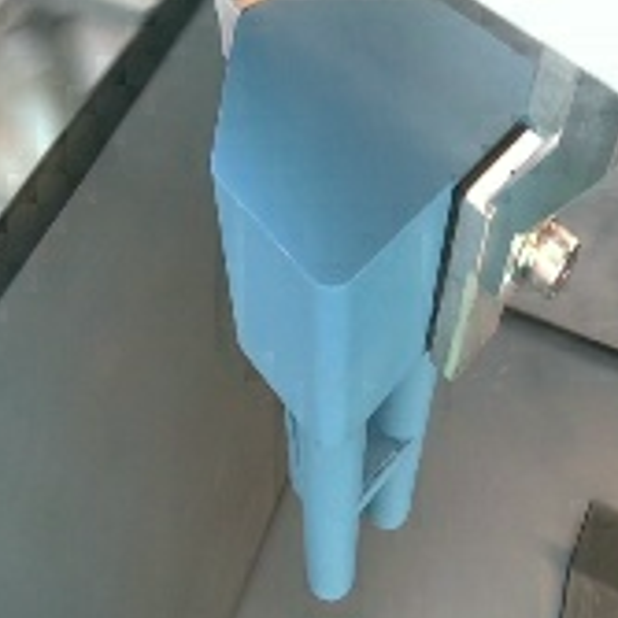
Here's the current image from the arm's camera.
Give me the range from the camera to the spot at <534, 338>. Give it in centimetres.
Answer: About 48.0 centimetres.
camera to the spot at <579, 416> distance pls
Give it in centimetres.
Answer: About 44.6 centimetres.
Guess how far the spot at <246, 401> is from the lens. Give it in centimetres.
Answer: About 41.4 centimetres.
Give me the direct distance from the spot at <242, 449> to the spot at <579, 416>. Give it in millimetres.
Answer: About 262 millimetres.
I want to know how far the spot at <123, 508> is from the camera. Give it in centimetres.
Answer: About 34.9 centimetres.
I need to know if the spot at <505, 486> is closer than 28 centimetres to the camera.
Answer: No.
